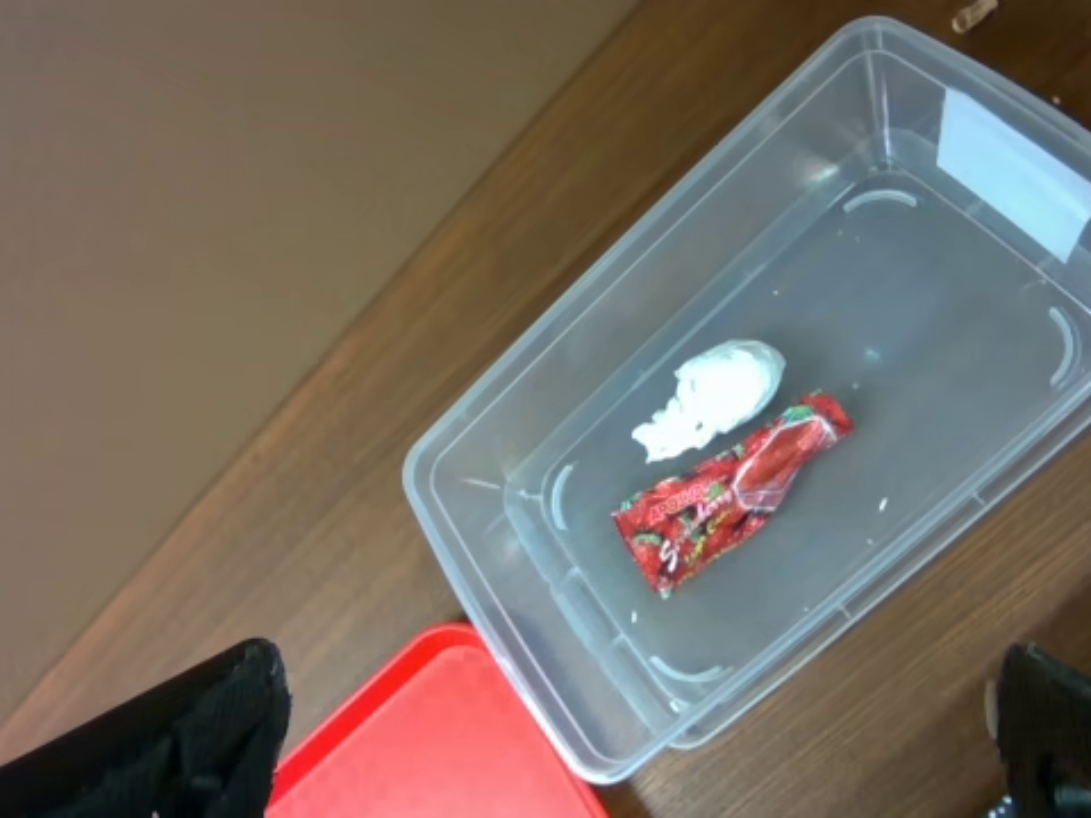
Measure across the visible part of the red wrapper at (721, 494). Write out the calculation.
Real size ≈ 13.5 cm
Edge pixels: (635, 556), (842, 408)
Size in pixels = √((842 - 635)² + (556 - 408)²) = 254 px
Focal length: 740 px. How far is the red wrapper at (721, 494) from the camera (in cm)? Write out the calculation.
Depth = focal length · real size / size in pixels = 740 · 13.5 / 254 = 39.3 cm
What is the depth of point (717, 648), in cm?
38.5
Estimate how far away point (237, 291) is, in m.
0.46
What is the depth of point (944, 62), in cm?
31.7
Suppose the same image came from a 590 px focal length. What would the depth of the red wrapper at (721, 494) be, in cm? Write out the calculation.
Depth = focal length · real size / size in pixels = 590 · 13.5 / 254 = 31.4 cm
